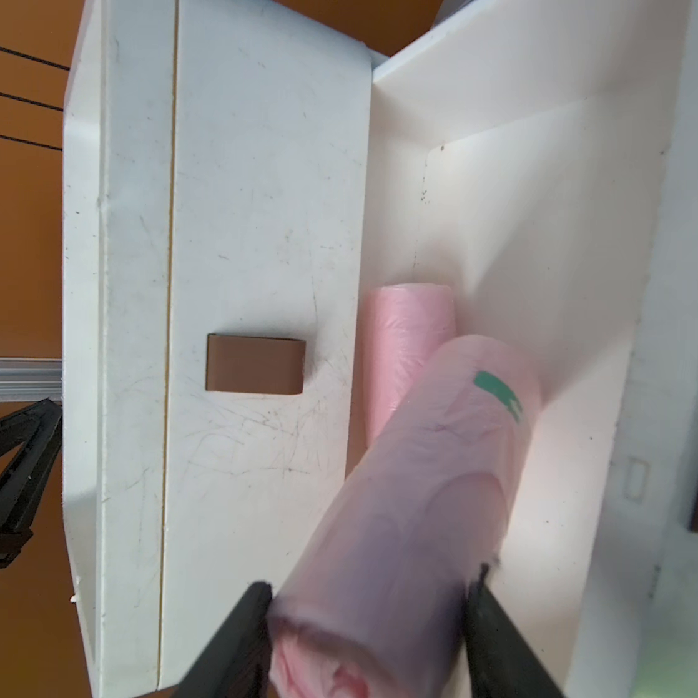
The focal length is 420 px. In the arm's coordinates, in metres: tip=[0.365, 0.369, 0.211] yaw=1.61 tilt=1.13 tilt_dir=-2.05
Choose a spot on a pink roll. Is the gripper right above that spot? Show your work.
Pink roll: at (412, 526)
Going straight down, the gripper lands at: (368, 607)
Error right in the picture ≈ 0.004 m
Error up in the picture ≈ 0.018 m
Picture right, in the arm's axes = (cos(yaw), sin(yaw)) = (cos(1.61), sin(1.61)) = (-0.039, 0.999)
Picture up, in the arm's axes = (-sin(yaw), cos(yaw)) = (-0.999, -0.039)
Move = error right × picture right + error up × picture up = 0.004 × (-0.039, 0.999) + 0.018 × (-0.999, -0.039) = (-0.018, 0.003) m
Goal = tip + move = (0.365, 0.369) + (-0.018, 0.003) = (0.347, 0.372) m
Distance to move = √((-0.018)² + 0.003²) = 0.018 m
Lined up (within 0.02 m)? 0.018 < 0.02, so yes
